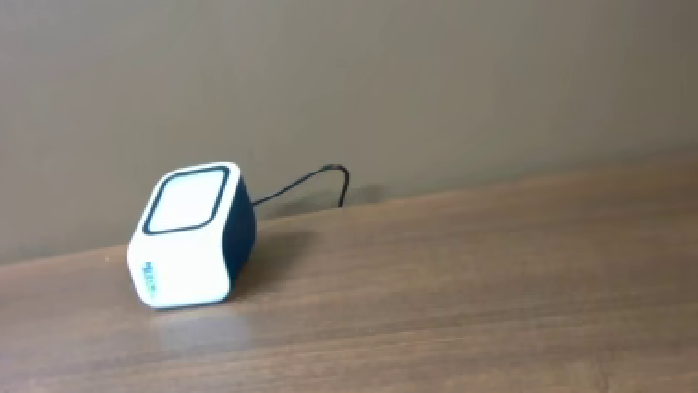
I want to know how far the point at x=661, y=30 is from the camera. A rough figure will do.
0.54 m.
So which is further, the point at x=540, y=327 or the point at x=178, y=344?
The point at x=178, y=344.
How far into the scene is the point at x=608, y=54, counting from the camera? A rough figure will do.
0.55 m.
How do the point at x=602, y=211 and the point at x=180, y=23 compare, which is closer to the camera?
The point at x=602, y=211.
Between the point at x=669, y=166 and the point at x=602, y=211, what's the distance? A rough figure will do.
0.11 m.
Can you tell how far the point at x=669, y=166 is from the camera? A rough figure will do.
0.55 m.
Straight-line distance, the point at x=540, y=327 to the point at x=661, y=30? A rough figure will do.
0.33 m.
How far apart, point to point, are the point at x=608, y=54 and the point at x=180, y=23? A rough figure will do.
0.41 m.
